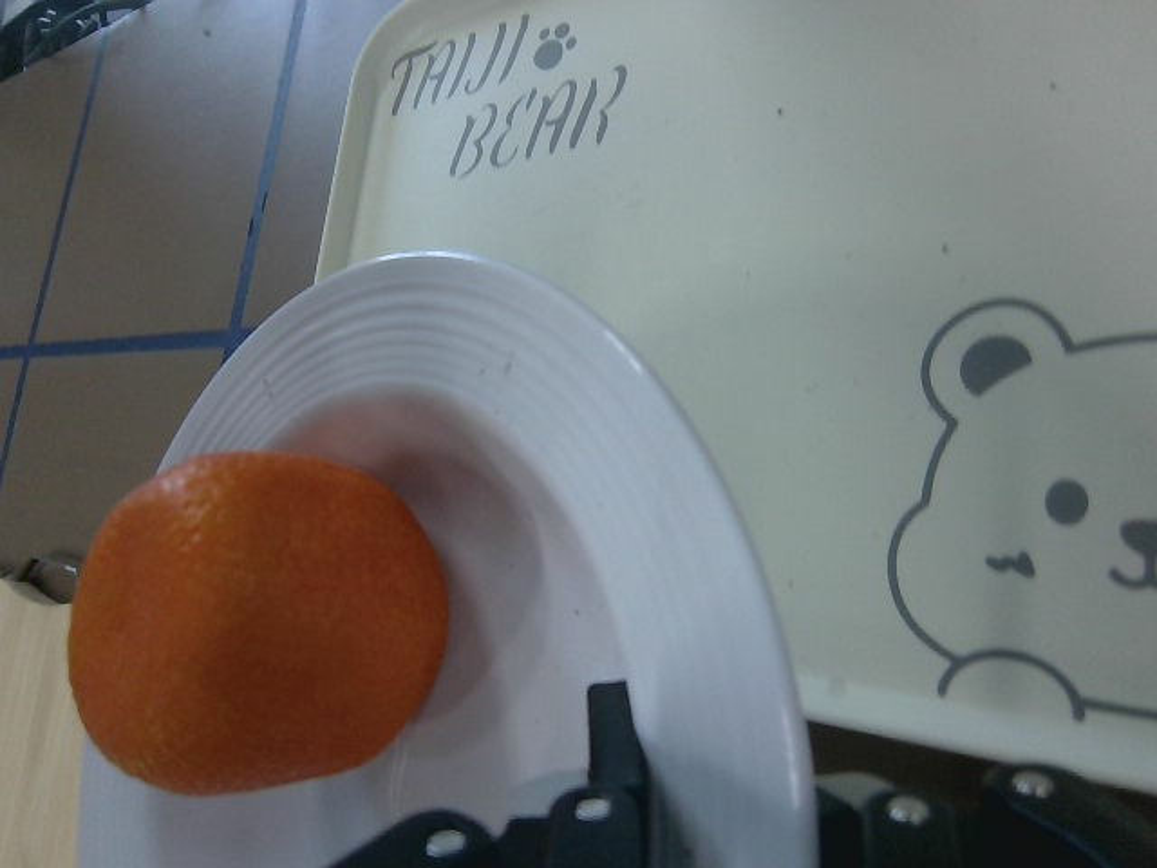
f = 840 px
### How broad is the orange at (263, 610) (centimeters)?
~7.7 centimeters

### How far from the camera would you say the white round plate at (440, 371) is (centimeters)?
~16.8 centimeters

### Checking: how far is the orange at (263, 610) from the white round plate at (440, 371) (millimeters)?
~57 millimeters

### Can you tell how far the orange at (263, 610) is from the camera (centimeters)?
~16.2 centimeters

